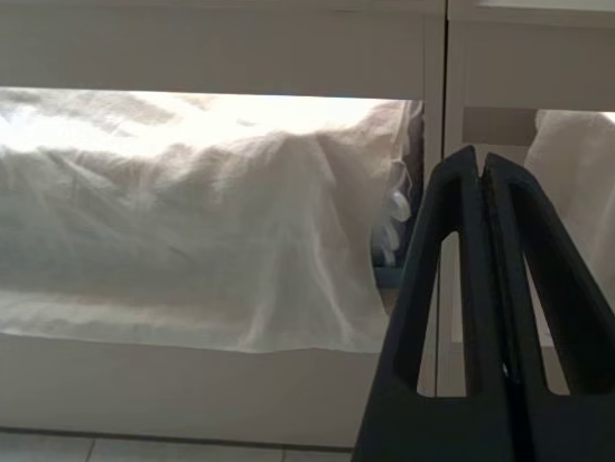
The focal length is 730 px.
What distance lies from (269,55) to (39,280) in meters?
0.569

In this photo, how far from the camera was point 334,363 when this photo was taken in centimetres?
98.4

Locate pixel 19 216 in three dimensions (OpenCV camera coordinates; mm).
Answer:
(-354, -18, 973)

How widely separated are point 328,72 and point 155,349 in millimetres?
561

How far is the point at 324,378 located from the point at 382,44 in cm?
58.9

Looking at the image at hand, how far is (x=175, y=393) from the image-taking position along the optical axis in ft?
3.706

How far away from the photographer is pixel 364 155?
842mm

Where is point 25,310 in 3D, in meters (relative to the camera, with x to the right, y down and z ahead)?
(-0.355, 0.100, 1.000)

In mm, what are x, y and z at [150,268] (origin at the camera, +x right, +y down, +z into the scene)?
(-194, 47, 964)

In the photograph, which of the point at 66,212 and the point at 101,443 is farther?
the point at 101,443

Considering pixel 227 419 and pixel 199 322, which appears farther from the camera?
pixel 227 419

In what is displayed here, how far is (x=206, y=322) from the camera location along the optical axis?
37.58 inches

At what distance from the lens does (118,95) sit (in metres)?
0.935

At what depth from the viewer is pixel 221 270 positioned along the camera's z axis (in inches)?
36.90

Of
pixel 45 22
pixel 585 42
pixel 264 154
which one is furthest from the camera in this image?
pixel 264 154

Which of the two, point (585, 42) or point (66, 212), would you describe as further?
point (66, 212)

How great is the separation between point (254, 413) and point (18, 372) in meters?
0.344

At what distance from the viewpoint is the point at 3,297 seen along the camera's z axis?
39.84 inches

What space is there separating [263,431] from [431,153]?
27.84 inches

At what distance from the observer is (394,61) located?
1.841 feet

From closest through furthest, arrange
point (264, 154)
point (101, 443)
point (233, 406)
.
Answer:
1. point (264, 154)
2. point (233, 406)
3. point (101, 443)

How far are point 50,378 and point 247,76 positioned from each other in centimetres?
71.4

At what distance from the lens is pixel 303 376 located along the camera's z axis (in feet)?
3.370
